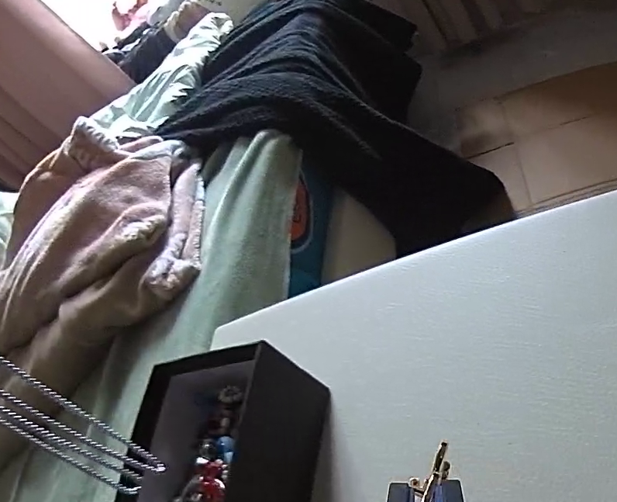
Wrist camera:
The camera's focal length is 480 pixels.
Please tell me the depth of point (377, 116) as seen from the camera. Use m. 0.751 metres
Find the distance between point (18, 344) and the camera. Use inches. 22.6 inches
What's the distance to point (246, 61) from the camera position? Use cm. 95.9 centimetres
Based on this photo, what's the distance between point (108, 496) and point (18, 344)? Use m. 0.334 metres
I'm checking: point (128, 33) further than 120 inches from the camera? No
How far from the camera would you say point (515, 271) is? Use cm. 23.3 centimetres
